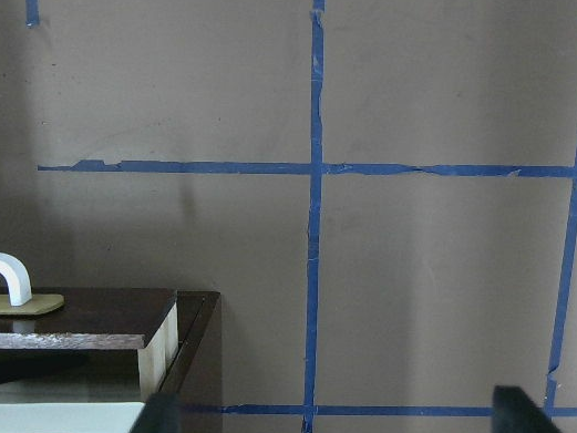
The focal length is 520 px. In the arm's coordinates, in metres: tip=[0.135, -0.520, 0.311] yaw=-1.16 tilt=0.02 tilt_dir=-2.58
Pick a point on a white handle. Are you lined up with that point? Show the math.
White handle: pixel (4, 264)
Where the gripper would land: (306, 232)
Offset right in the picture ≈ -0.211 m
Offset up in the picture ≈ 0.002 m
Picture right, in the arm's axes = (cos(yaw), sin(yaw)) = (cos(-1.16), sin(-1.16)) = (0.399, -0.917)
Picture up, in the arm's axes = (-sin(yaw), cos(yaw)) = (0.917, 0.399)
Move = offset right · picture right + offset up · picture up = -0.211 · (0.399, -0.917) + 0.002 · (0.917, 0.399) = (-0.082, 0.194) m
Goal = tip + move = (0.135, -0.520) + (-0.082, 0.194) = (0.053, -0.326) m
Length of the move = √((-0.082)² + 0.194²) = 0.211 m
Lined up (within 0.02 m)? 0.211 ≥ 0.02, so no
